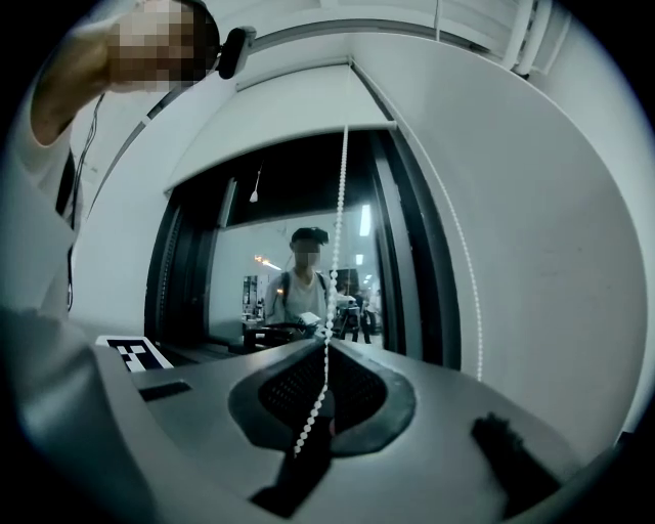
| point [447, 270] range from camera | 204 mm |
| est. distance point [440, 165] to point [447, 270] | 171 mm |
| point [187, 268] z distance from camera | 437 mm |
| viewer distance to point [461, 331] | 176 mm |
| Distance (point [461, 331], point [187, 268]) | 752 mm |
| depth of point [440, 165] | 194 mm |
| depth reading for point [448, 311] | 190 mm |
